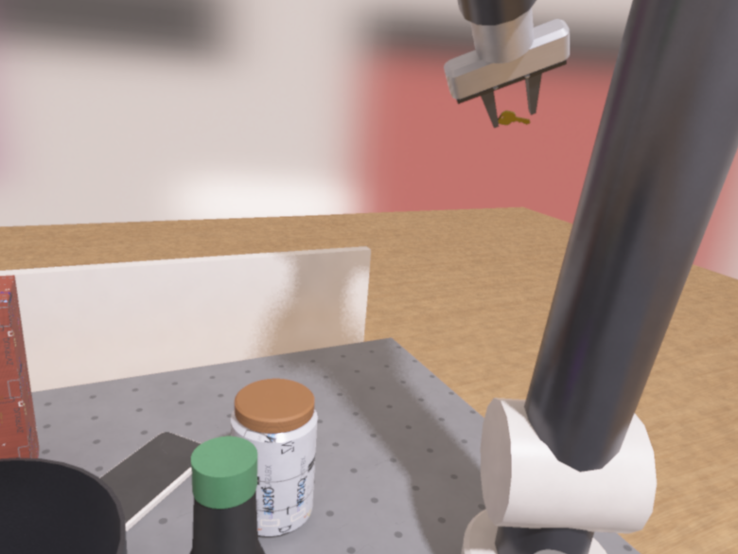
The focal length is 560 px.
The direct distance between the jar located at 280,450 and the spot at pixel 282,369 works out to 32.9 cm.
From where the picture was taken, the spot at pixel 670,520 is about 179.6 cm away.
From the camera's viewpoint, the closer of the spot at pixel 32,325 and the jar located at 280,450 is the jar located at 280,450.
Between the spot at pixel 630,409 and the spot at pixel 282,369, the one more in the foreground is the spot at pixel 630,409.
